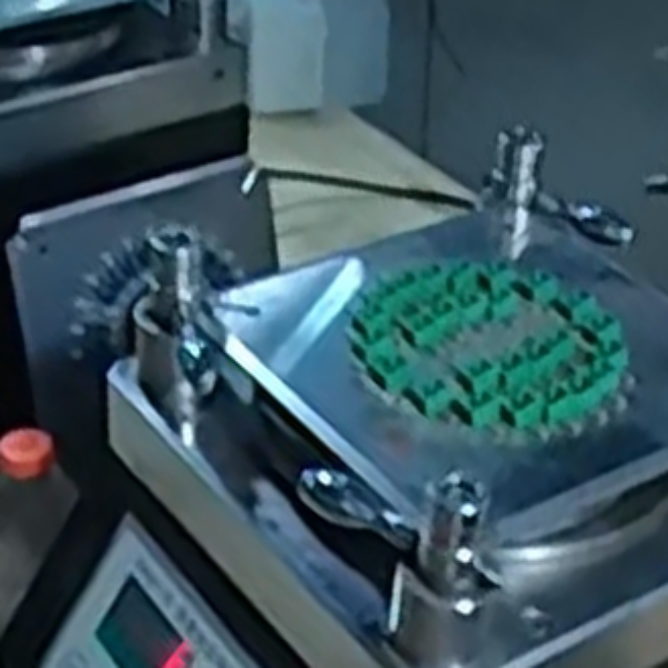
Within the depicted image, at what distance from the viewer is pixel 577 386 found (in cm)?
57.9

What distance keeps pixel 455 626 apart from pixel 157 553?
0.164 metres

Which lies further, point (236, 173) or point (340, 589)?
point (236, 173)

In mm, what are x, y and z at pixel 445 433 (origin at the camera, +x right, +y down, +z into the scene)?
(39, 35, 554)

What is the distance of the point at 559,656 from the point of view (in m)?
0.528

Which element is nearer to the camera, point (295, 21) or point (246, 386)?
point (246, 386)

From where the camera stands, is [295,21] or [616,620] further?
[295,21]

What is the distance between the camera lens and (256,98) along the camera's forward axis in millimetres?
1362

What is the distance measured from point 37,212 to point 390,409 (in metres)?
0.386

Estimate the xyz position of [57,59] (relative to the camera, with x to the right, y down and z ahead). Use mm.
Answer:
(-157, -156, 893)

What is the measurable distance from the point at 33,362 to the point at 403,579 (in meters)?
0.444

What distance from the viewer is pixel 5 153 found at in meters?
0.866

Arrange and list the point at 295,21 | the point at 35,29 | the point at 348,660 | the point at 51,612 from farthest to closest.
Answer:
the point at 295,21 → the point at 35,29 → the point at 51,612 → the point at 348,660

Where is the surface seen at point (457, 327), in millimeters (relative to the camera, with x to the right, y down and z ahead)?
(47, -2, 608)

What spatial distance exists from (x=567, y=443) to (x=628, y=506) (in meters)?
0.043

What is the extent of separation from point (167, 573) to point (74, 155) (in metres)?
0.341

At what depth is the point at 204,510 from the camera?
603 mm

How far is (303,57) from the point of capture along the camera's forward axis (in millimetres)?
1359

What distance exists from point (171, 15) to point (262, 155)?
0.474 m

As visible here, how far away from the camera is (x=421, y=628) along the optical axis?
51.1 centimetres

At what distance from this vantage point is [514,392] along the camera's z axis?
0.573 meters

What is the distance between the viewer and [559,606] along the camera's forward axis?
54.8 centimetres

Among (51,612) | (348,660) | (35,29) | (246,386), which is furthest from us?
(35,29)
